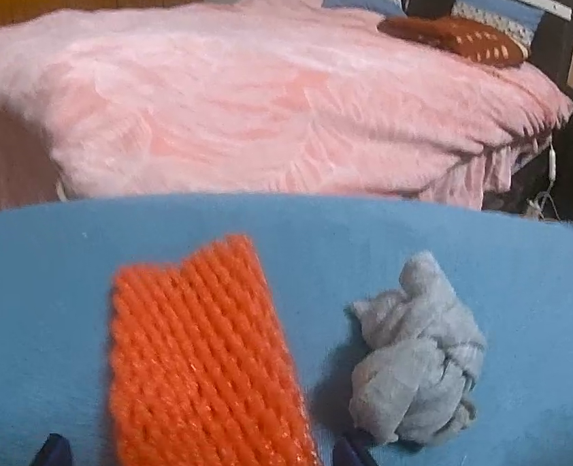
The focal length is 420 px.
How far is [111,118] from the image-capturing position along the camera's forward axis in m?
0.347

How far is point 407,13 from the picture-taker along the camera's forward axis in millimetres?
1898

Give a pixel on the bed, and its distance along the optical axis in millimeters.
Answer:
(257,94), 446 millimeters

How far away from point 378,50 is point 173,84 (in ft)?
2.001

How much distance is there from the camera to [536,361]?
179 mm

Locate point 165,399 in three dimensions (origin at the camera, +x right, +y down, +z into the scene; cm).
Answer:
(-3.9, 5.5, 12.6)

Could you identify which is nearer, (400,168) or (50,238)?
(50,238)

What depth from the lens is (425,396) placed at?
11.8 centimetres

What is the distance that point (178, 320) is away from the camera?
0.154 meters

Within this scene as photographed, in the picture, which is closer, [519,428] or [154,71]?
[519,428]

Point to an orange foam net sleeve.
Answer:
(209,400)

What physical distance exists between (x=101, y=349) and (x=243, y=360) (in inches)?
2.45

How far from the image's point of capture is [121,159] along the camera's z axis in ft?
1.067

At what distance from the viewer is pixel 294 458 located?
114 mm

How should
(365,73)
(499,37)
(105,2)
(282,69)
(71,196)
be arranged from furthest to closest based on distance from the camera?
(105,2), (499,37), (365,73), (282,69), (71,196)

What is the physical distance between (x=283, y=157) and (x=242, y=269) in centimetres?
25.4

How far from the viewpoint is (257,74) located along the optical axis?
46.4 cm

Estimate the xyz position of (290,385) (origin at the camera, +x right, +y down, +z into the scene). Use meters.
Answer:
(0.002, 0.051, 0.135)

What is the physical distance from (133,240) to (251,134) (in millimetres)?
221
